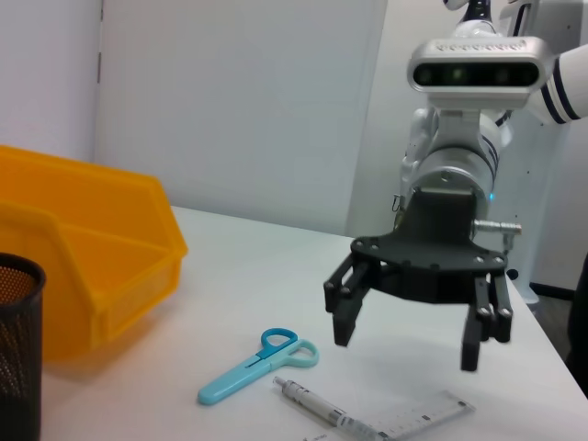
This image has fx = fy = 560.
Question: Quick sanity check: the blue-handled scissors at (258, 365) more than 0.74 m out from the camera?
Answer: no

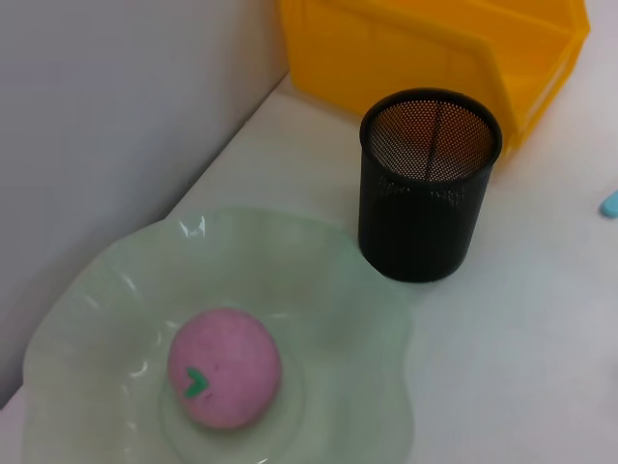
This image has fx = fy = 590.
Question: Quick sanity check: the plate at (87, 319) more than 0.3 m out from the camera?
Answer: yes

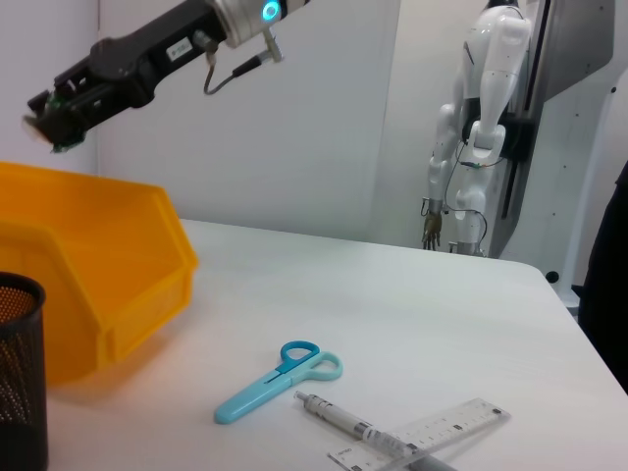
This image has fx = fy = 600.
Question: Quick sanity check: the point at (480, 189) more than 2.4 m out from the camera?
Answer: no

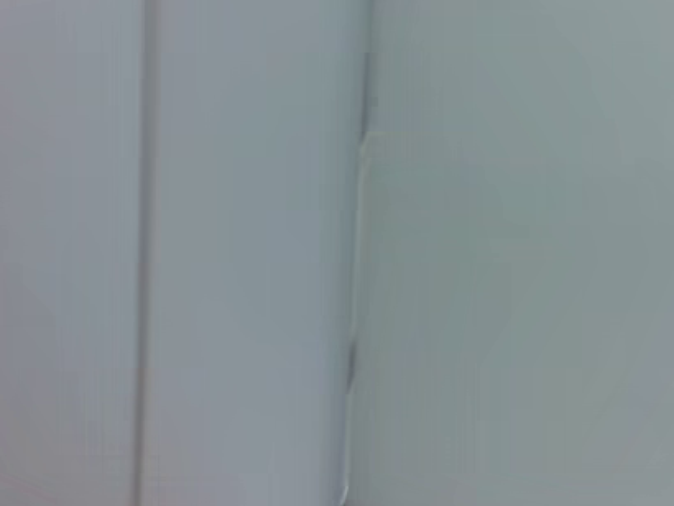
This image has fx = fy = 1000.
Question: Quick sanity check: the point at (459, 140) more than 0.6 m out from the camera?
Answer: yes

